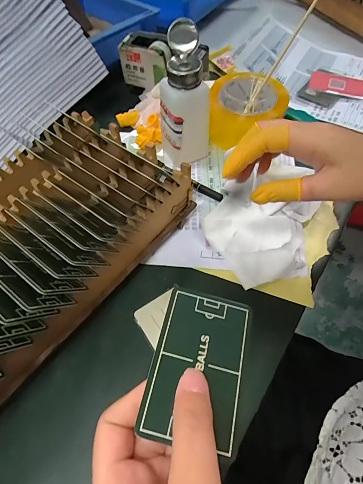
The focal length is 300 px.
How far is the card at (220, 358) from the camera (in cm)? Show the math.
Edges: (203, 295), (169, 445)
Real span ≈ 8.9 cm
Span in the image = √((203 - 169)² + (445 - 295)²) = 154 px
Depth = focal length · real span / span in the image = 300 · 8.9 / 154 = 17.3 cm
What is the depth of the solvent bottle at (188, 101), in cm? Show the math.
Edges: (179, 17), (178, 167)
Real span ≈ 18.6 cm
Span in the image = √((179 - 178)² + (167 - 17)²) = 150 px
Depth = focal length · real span / span in the image = 300 · 18.6 / 150 = 37.2 cm
